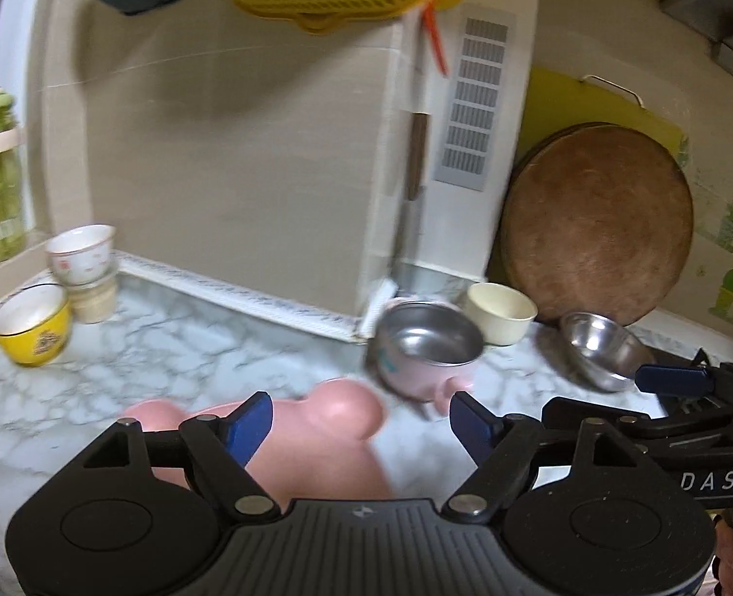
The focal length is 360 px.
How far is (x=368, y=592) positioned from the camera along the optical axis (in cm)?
3.9

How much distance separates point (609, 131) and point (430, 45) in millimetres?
288

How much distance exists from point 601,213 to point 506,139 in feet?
0.623

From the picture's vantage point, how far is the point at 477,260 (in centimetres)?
58.7

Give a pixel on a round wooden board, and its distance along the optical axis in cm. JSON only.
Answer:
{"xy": [598, 225], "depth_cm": 49.0}

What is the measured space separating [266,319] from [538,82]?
0.583 meters

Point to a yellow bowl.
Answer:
[32, 324]

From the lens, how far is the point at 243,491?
0.062 meters

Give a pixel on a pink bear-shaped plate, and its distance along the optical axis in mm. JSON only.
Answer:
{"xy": [316, 448], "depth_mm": 293}

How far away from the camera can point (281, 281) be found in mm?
418

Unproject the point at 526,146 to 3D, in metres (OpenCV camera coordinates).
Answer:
(0.278, -0.264, 0.552)

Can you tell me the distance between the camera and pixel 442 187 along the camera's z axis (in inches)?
21.65

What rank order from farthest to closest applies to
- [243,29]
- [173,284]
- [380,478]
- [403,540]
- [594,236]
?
[594,236] > [173,284] > [243,29] > [380,478] > [403,540]

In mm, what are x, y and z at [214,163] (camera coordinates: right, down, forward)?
(-172, -154, 370)

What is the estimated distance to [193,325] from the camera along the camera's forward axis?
471 millimetres

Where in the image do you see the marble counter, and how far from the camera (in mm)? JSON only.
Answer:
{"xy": [195, 355], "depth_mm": 422}

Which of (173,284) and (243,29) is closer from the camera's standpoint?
(243,29)

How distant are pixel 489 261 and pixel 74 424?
2.122 feet

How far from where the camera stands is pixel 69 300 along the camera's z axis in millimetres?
402

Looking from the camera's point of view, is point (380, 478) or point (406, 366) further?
point (406, 366)

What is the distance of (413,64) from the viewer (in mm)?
344
